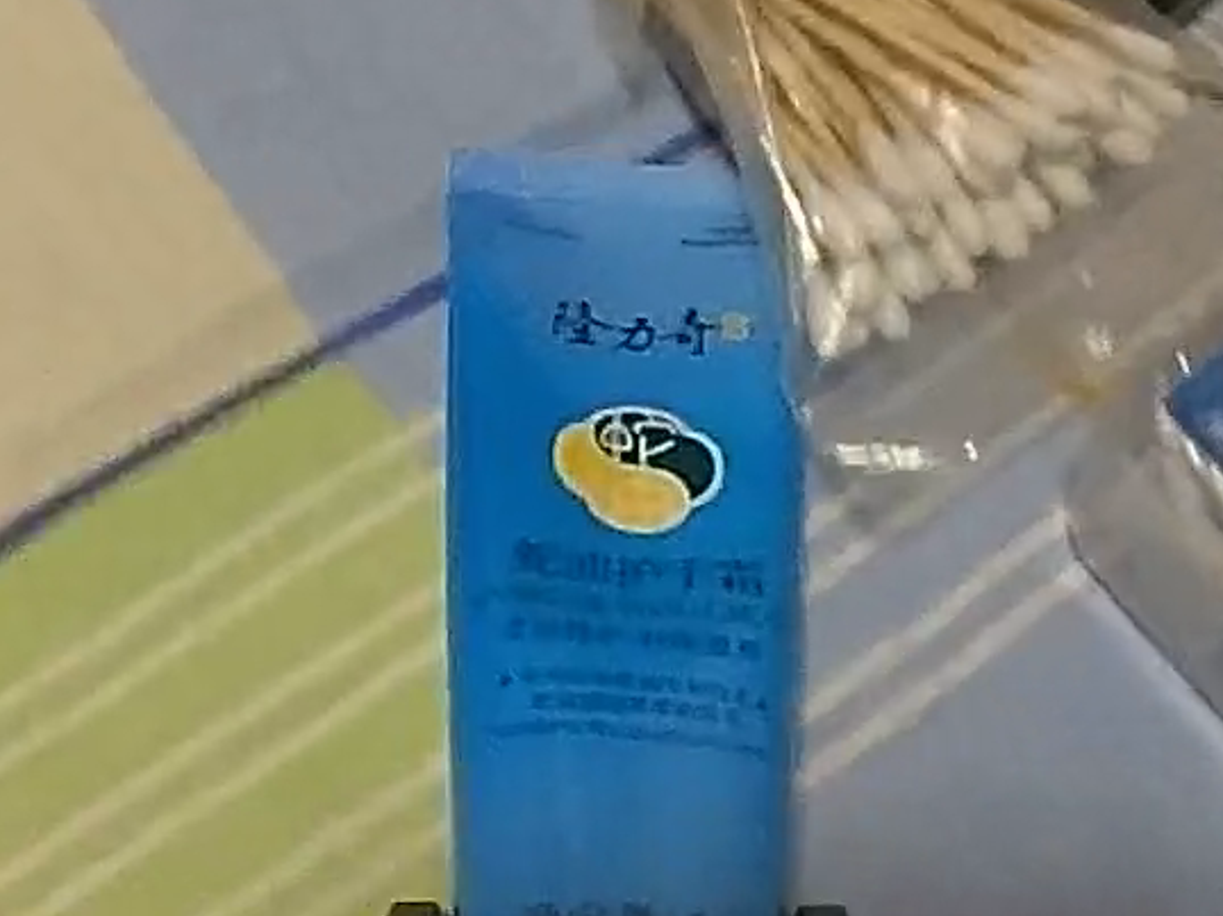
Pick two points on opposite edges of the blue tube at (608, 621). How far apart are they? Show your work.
Physical size ≈ 3.2 cm
Edges: (448, 621), (799, 621)
Size in the image = 799 − 448 = 351 px
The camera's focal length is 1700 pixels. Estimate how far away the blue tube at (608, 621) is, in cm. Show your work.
Distance from the camera = focal length × physical size ÷ size in the image = 1700 × 3.2 ÷ 351 = 15.5 cm
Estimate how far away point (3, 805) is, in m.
0.174
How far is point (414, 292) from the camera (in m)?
0.202
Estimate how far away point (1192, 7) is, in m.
0.222
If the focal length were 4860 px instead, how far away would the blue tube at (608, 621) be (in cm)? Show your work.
Distance from the camera = focal length × physical size ÷ size in the image = 4860 × 3.2 ÷ 351 = 44.3 cm
